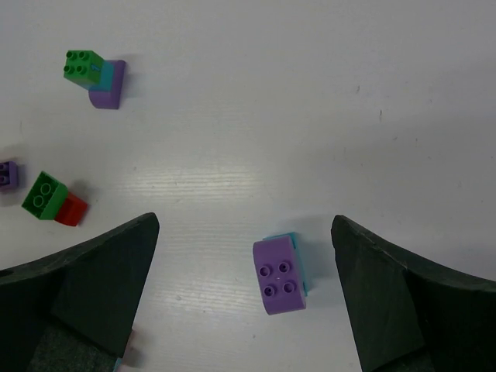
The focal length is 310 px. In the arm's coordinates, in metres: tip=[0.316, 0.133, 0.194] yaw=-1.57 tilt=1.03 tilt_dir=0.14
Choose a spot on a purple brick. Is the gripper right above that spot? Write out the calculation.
Purple brick: at (274, 255)
Going straight down, the gripper lands at: (289, 225)
Error right in the image ≈ -0.003 m
Error up in the image ≈ -0.025 m
Image right, in the arm's axes = (cos(yaw), sin(yaw)) = (cos(-1.57), sin(-1.57)) = (0.001, -1.000)
Image up, in the arm's axes = (-sin(yaw), cos(yaw)) = (1.000, 0.001)
Move = error right × image right + error up × image up = -0.003 × (0.001, -1.000) + (-0.025) × (1.000, 0.001) = (-0.025, 0.003) m
Target = tip + move = (0.316, 0.133) + (-0.025, 0.003) = (0.291, 0.136) m
Distance to move = √((-0.025)² + 0.003²) = 0.025 m
Lined up (within 0.02 m)? 0.025 ≥ 0.02, so no
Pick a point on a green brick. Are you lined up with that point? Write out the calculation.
Green brick: at (47, 195)
Going straight down, the gripper lands at: (289, 225)
Error right in the image ≈ -0.268 m
Error up in the image ≈ 0.033 m
Image right, in the arm's axes = (cos(yaw), sin(yaw)) = (cos(-1.57), sin(-1.57)) = (0.001, -1.000)
Image up, in the arm's axes = (-sin(yaw), cos(yaw)) = (1.000, 0.001)
Move = error right × image right + error up × image up = -0.268 × (0.001, -1.000) + 0.033 × (1.000, 0.001) = (0.033, 0.268) m
Target = tip + move = (0.316, 0.133) + (0.033, 0.268) = (0.349, 0.401) m
Distance to move = √(0.033² + 0.268²) = 0.270 m
Lined up (within 0.02 m)? 0.270 ≥ 0.02, so no
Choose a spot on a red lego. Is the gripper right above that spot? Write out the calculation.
Red lego: at (71, 212)
Going straight down, the gripper lands at: (289, 225)
Error right in the image ≈ -0.254 m
Error up in the image ≈ 0.015 m
Image right, in the arm's axes = (cos(yaw), sin(yaw)) = (cos(-1.57), sin(-1.57)) = (0.001, -1.000)
Image up, in the arm's axes = (-sin(yaw), cos(yaw)) = (1.000, 0.001)
Move = error right × image right + error up × image up = -0.254 × (0.001, -1.000) + 0.015 × (1.000, 0.001) = (0.015, 0.254) m
Target = tip + move = (0.316, 0.133) + (0.015, 0.254) = (0.331, 0.387) m
Distance to move = √(0.015² + 0.254²) = 0.254 m
Lined up (within 0.02 m)? 0.254 ≥ 0.02, so no
